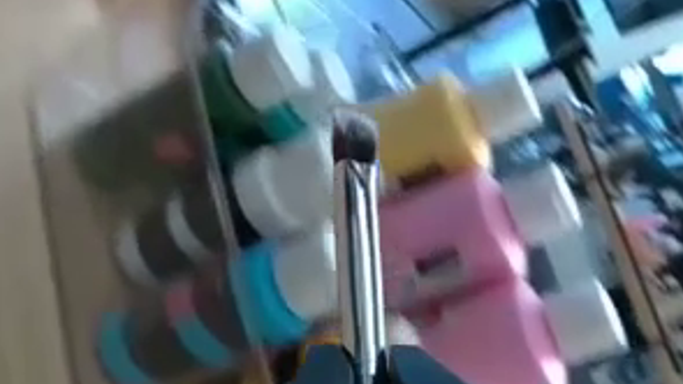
<question>The surface at (202, 345) is how far from the camera? [centimetres] Tell me briefly.</question>
<answer>26 cm, roughly.</answer>
<question>How far back from the lens is the surface at (153, 82)? [centimetres] Tell me briefly.</question>
<answer>It's 30 cm away.</answer>
<question>Can you estimate how far the surface at (195, 176) is from the surface at (8, 362)? [centimetres] Tell me briefly.</question>
<answer>Around 10 cm.</answer>
